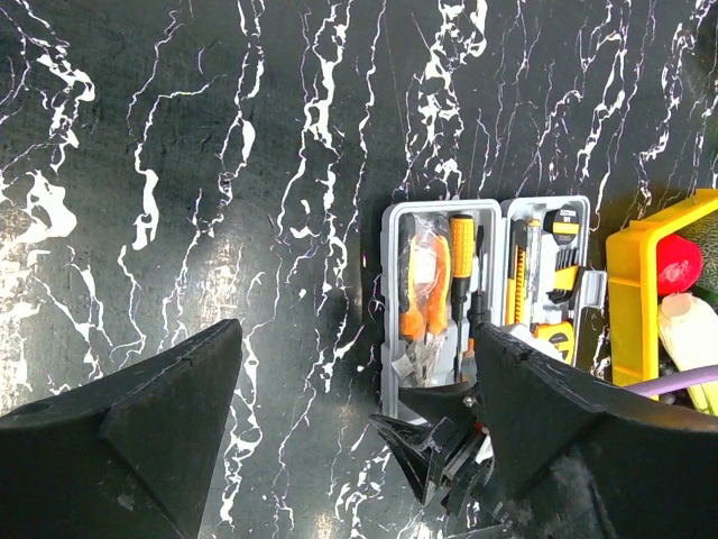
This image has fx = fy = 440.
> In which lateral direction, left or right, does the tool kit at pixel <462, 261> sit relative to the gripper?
Right, judging by the image.
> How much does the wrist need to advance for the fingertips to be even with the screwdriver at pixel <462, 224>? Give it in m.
It's 0.200 m.
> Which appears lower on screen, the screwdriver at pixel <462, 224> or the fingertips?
In the image, the fingertips appear lower than the screwdriver at pixel <462, 224>.
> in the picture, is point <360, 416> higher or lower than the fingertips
In the picture, point <360, 416> appears lower than the fingertips.
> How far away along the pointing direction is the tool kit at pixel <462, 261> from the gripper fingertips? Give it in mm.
About 180 mm, forward only.
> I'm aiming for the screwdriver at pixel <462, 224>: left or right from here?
The screwdriver at pixel <462, 224>? right.
